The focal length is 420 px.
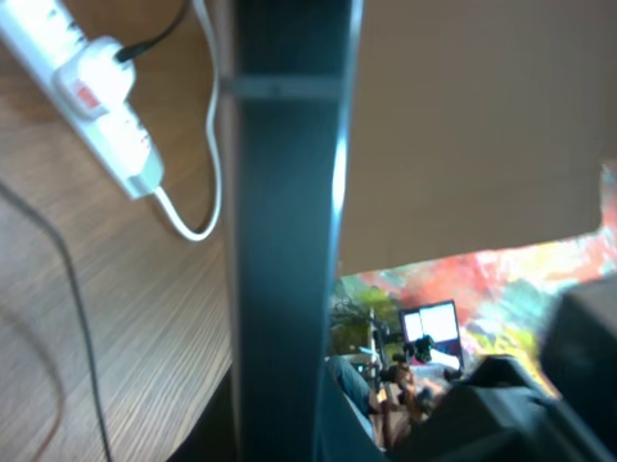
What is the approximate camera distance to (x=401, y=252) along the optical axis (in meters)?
0.964

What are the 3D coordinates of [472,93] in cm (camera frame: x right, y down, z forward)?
(30.8, -26.2, 81.2)

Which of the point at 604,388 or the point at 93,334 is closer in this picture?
the point at 604,388

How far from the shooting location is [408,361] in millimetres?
2339

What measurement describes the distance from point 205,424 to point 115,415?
349 millimetres

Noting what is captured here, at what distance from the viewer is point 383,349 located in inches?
93.85

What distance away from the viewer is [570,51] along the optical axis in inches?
30.49

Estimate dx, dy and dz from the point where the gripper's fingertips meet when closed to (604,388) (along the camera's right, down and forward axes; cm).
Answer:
(9.4, 1.2, 3.1)

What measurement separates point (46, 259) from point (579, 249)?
2.777m

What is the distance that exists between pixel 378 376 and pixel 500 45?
167.9 centimetres

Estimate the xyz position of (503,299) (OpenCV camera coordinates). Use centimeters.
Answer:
(114.7, 40.7, 255.2)

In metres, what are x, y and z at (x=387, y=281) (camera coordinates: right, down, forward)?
(0.471, 0.306, 2.560)

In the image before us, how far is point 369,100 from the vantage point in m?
0.833

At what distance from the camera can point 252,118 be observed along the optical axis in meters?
0.041

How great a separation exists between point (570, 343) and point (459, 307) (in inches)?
102.65

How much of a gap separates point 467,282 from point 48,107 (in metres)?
2.515

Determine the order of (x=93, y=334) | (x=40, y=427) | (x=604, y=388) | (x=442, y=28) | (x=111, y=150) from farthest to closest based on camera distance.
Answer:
(x=442, y=28) > (x=111, y=150) > (x=93, y=334) > (x=40, y=427) > (x=604, y=388)

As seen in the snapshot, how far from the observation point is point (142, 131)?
422 mm

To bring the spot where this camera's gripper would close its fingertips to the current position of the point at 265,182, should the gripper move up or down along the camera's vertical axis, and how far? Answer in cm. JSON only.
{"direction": "up", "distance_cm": 3.9}

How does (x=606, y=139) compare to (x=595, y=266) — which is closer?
(x=606, y=139)

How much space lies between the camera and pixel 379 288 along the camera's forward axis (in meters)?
2.574

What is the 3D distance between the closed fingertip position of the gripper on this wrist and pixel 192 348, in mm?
431

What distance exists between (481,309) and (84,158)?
258.8cm

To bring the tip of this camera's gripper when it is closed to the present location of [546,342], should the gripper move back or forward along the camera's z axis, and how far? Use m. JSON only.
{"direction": "forward", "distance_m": 0.052}

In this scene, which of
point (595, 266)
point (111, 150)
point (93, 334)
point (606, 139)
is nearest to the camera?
point (93, 334)

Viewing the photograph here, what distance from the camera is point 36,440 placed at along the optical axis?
27.1 centimetres

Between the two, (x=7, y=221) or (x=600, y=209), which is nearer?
(x=7, y=221)
